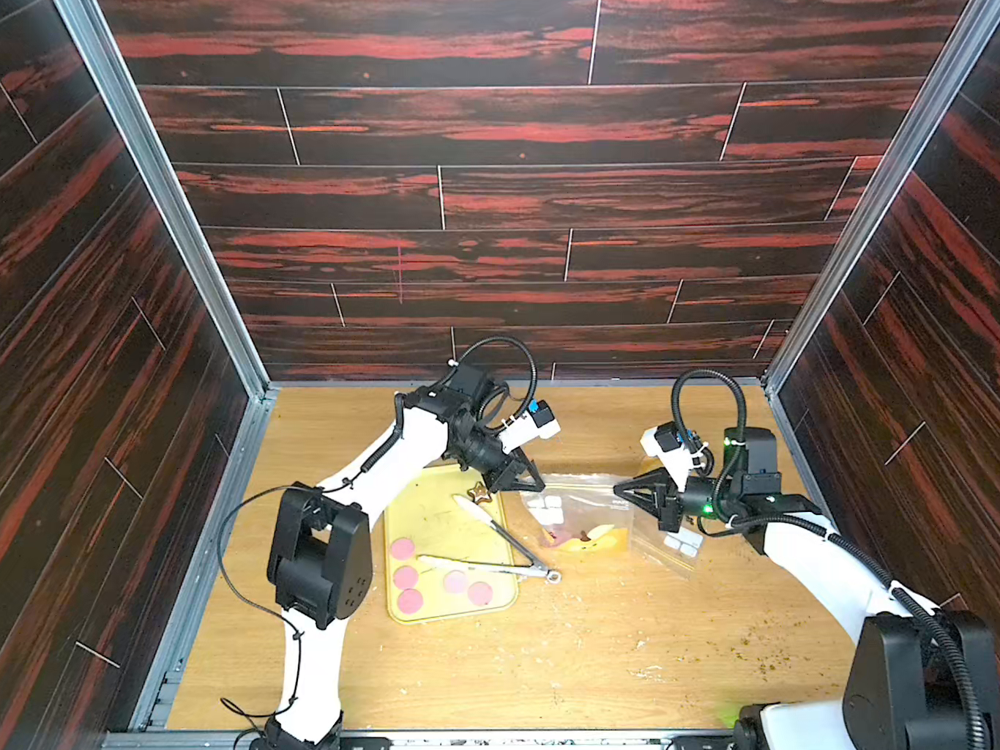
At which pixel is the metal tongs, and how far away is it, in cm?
(531, 567), 91.2 cm
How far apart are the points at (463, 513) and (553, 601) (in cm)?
22.4
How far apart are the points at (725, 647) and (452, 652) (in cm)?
43.8
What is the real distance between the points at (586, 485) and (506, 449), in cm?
14.1
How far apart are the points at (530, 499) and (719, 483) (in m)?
0.283
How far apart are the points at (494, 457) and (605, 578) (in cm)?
32.0
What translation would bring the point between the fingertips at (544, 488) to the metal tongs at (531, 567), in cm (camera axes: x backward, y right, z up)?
-6.4, -1.5, -14.1
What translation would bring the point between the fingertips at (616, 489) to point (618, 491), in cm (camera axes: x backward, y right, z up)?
0.5, 0.3, -0.3
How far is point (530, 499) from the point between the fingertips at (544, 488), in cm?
2.7
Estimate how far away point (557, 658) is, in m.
0.848
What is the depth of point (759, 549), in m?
0.634
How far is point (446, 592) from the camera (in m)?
0.921
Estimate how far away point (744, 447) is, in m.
0.685
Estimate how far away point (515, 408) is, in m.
0.775
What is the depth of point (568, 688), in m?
0.821
